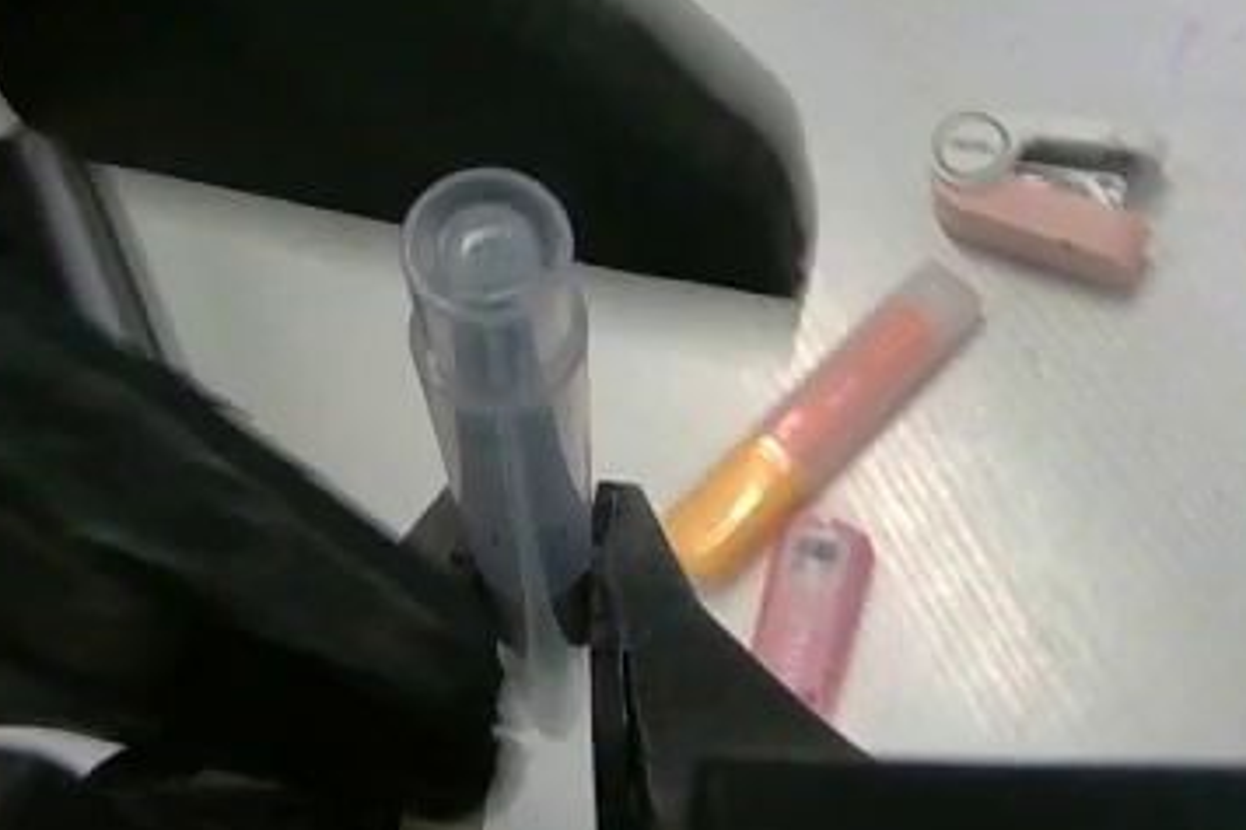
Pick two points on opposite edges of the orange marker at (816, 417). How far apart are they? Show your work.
True size ≈ 2.5 cm
Edges: (791, 392), (852, 454)
Size in the image = √((852 − 791)² + (454 − 392)²) = 87 px
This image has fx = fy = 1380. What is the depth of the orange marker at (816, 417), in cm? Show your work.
Distance = focal length × true size / size in the image = 1380 × 2.5 / 87 = 39.7 cm
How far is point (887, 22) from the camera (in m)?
0.45
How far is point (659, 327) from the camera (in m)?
0.43
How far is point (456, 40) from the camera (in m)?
0.08
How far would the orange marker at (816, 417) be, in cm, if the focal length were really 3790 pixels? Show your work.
Distance = focal length × true size / size in the image = 3790 × 2.5 / 87 = 108.9 cm
